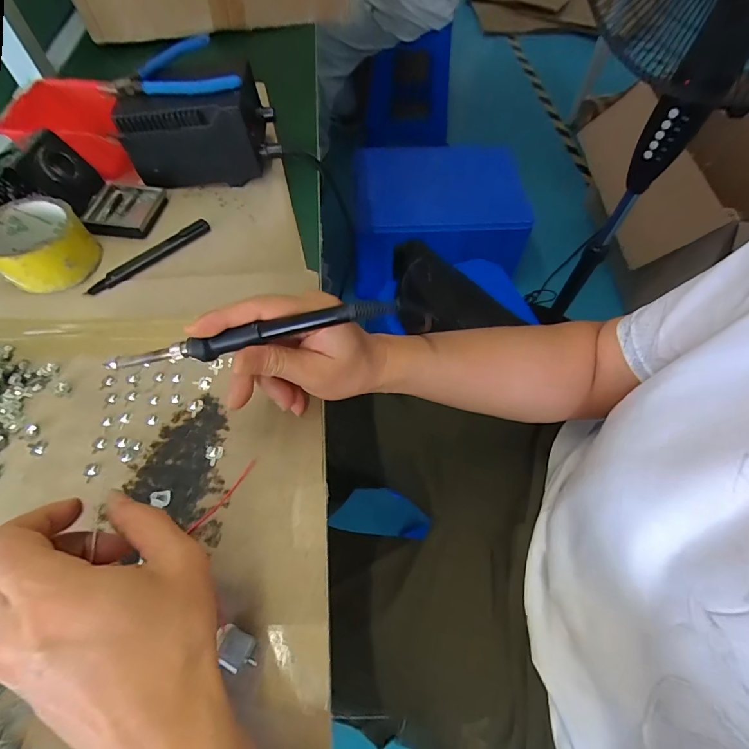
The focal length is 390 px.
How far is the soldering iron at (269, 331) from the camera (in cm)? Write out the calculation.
Edges: (119, 368), (377, 301)
Real size parallel to the image plane ≈ 17.7 cm
Size in the image = √((377 − 119)² + (368 − 301)²) = 267 px
Depth = focal length × real size / size in the image = 390 × 17.7 / 267 = 25.9 cm
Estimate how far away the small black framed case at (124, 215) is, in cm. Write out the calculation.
Edges: (87, 206), (161, 214)
Real size parallel to the image plane ≈ 8.2 cm
Size in the image = √((161 − 87)² + (214 − 206)²) = 74 px
Depth = focal length × real size / size in the image = 390 × 8.2 / 74 = 43.2 cm
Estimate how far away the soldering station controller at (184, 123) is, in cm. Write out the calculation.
Edges: (114, 121), (273, 121)
Real size parallel to the image plane ≈ 18.6 cm
Size in the image = 273 − 114 = 159 px
Depth = focal length × real size / size in the image = 390 × 18.6 / 159 = 45.6 cm
